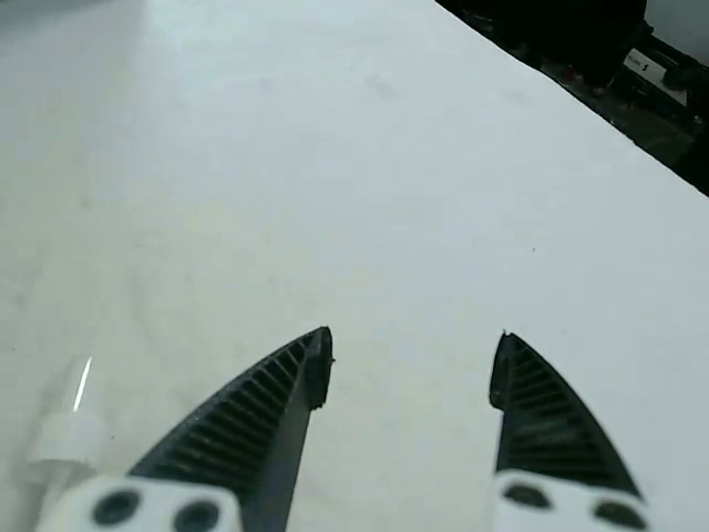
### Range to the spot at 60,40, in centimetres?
32.3 centimeters

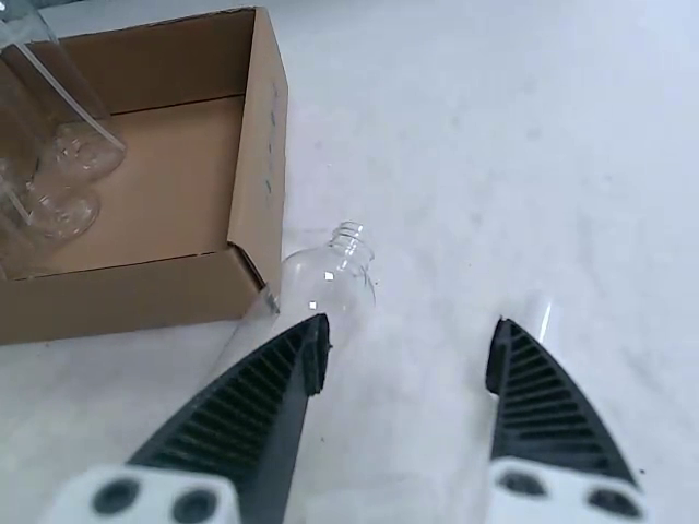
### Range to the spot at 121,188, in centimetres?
26.7 centimeters

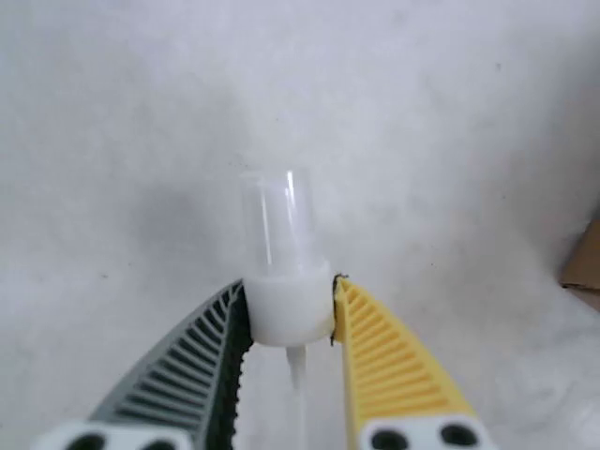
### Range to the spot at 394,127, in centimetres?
14.9 centimeters

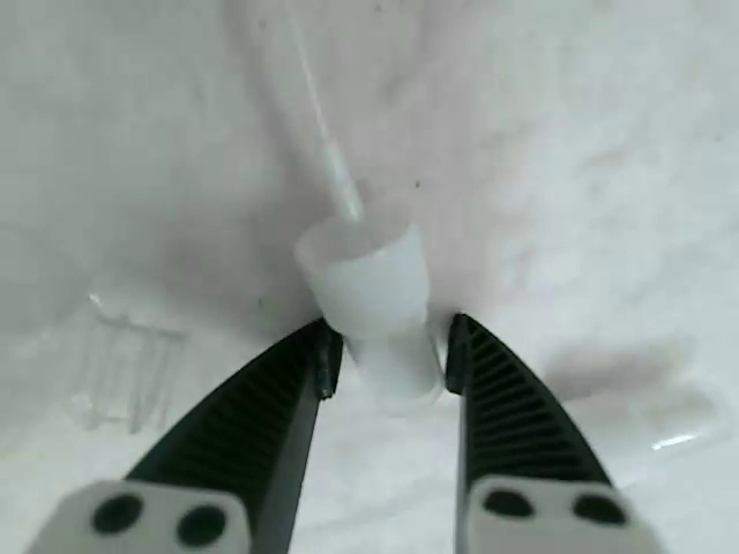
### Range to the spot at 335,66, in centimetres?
11.2 centimeters

